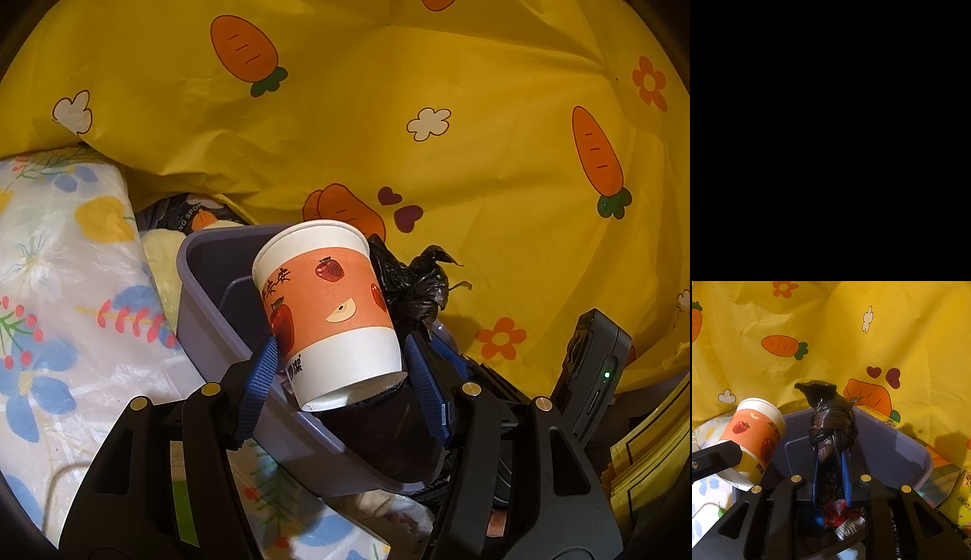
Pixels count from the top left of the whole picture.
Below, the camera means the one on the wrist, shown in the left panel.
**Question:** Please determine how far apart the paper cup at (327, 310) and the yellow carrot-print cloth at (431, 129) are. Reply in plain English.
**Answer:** Somewhere around 13.4 inches.

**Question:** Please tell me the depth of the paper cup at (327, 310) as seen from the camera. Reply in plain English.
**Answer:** About 4.0 inches.

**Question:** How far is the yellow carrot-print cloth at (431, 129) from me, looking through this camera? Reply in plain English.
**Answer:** The camera is 12.6 inches from the yellow carrot-print cloth at (431, 129).

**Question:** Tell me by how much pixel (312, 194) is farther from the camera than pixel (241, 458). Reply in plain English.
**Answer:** By about 10.9 inches.

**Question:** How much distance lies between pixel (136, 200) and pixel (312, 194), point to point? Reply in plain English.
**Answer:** Roughly 12.8 inches.

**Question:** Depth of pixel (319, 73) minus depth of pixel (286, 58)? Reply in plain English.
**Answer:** Approximately 1.8 inches.

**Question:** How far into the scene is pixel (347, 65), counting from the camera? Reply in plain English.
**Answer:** Roughly 13.5 inches.

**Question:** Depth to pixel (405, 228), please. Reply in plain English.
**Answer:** Depth: 16.1 inches.

